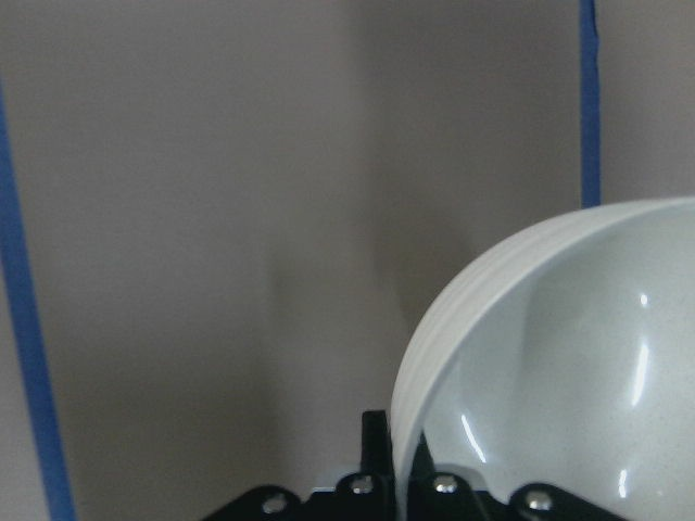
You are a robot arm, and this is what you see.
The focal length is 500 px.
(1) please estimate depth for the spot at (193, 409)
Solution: 8.4 inches.
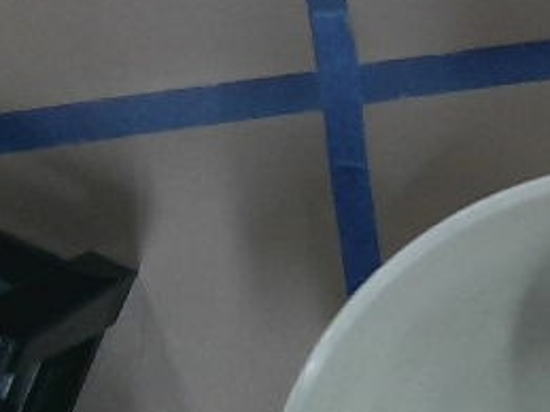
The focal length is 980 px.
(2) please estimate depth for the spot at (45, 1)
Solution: 10.2 inches.
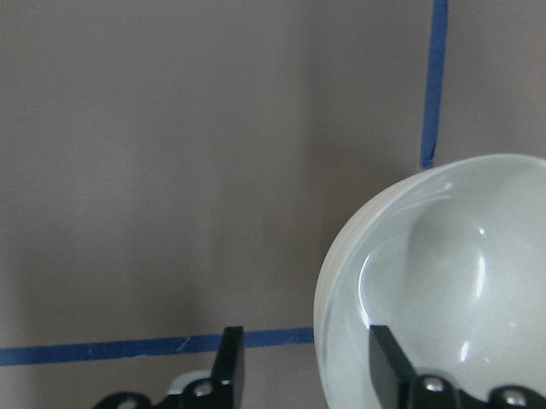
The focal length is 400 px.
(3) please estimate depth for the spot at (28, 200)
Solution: 7.5 inches.
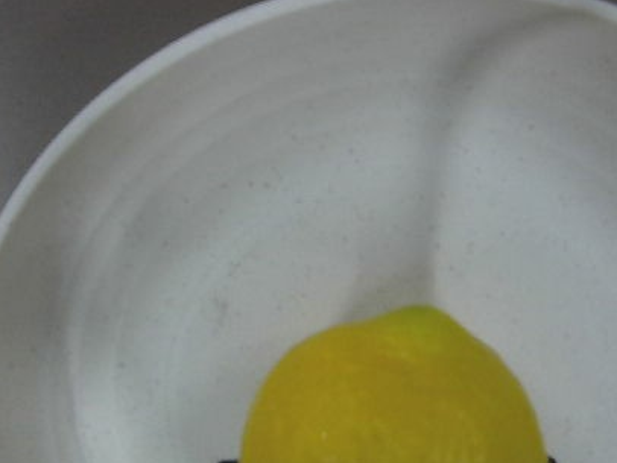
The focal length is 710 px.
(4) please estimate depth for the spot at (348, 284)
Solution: 6.5 inches.
